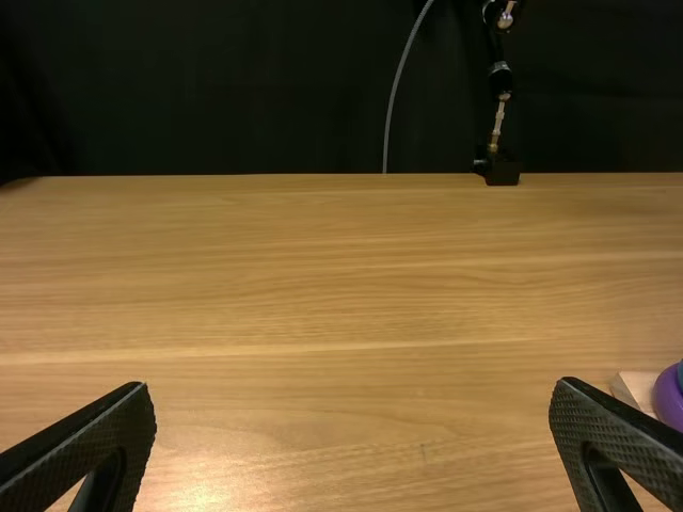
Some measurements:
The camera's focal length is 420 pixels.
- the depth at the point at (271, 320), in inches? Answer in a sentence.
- That's 13.2 inches.
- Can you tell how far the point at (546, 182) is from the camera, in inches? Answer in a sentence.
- The point at (546, 182) sits about 23.6 inches away.
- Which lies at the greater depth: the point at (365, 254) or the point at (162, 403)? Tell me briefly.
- The point at (365, 254), by depth.
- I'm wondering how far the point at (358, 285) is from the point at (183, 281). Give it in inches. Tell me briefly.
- Around 6.2 inches, point to point.
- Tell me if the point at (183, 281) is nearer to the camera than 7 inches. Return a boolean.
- false
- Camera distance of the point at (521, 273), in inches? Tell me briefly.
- Estimated at 15.8 inches.
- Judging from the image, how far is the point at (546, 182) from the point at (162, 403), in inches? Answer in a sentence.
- My estimate is 22.2 inches.
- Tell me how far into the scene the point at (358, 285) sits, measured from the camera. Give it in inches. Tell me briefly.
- About 14.9 inches from the camera.
